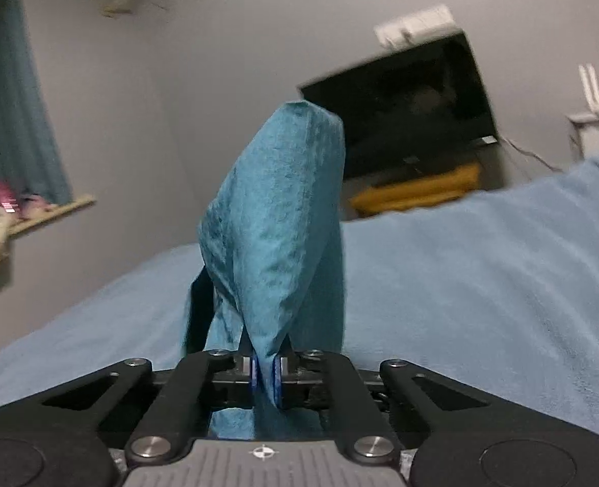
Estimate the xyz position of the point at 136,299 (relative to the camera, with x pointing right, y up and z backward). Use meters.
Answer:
(-0.370, -0.129, -0.809)

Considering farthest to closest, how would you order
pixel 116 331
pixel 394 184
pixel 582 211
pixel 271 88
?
pixel 271 88
pixel 394 184
pixel 116 331
pixel 582 211

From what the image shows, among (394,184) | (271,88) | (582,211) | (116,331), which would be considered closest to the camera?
(582,211)

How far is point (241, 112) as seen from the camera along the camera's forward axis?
2.070 meters

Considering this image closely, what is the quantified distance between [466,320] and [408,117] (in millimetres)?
1329

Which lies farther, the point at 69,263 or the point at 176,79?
the point at 176,79

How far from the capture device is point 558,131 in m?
1.303

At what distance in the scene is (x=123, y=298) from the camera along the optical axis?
843 mm

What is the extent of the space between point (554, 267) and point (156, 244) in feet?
7.105

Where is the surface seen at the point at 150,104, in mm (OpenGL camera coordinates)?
(-963, 912, -2244)

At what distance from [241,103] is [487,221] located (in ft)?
5.855

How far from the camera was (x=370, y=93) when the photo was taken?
60.44 inches

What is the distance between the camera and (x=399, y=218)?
72.1 centimetres

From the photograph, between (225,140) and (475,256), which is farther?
(225,140)

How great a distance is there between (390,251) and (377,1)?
144.7 cm

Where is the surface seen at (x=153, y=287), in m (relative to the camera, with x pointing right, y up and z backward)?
(-0.340, -0.105, -0.845)

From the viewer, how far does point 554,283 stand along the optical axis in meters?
0.336

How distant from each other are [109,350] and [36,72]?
1.923 meters

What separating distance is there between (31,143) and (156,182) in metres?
0.832

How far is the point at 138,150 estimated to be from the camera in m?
2.156

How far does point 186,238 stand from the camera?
2381mm

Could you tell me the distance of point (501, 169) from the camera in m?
1.499

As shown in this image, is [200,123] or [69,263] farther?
[200,123]
